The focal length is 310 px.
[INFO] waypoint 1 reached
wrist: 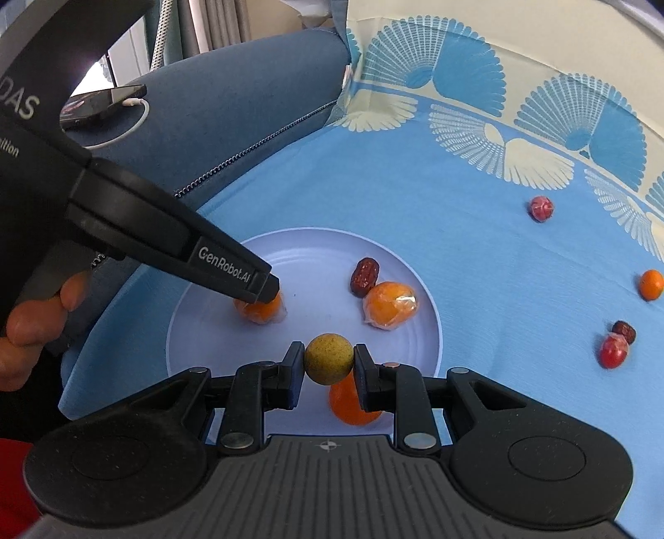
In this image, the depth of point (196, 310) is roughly 22.9 cm.
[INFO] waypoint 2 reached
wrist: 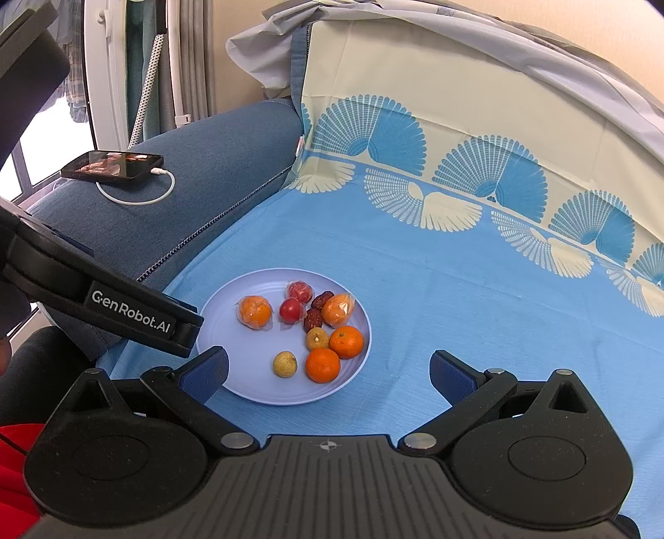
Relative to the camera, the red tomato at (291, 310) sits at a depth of 34.9 cm.
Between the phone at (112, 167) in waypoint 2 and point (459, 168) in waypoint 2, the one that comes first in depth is the phone at (112, 167) in waypoint 2.
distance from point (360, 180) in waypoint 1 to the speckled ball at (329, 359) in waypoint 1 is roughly 28.6 cm
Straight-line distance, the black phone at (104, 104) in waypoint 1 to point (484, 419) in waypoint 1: 34.1 cm.
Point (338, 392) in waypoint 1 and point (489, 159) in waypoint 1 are 40.3 cm apart.
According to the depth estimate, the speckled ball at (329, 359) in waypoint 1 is 12.5 cm from the camera.
